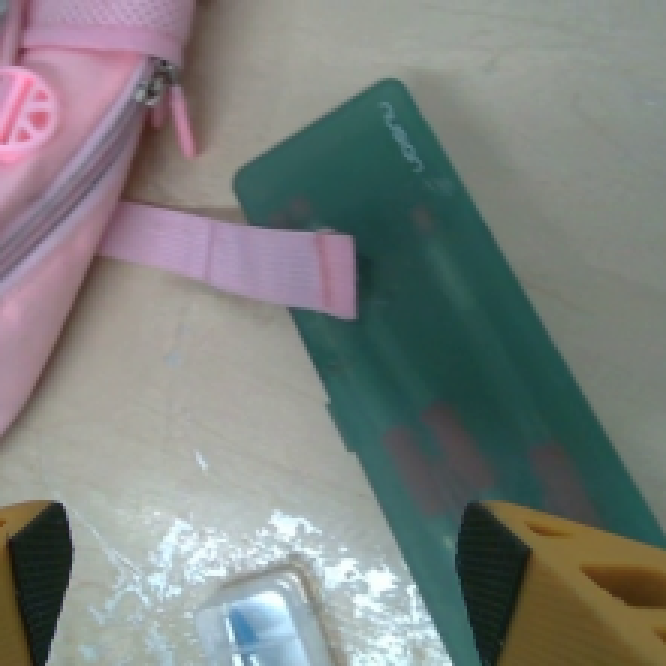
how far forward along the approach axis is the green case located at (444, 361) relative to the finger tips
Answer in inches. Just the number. 3.1
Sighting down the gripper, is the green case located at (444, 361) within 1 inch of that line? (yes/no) no
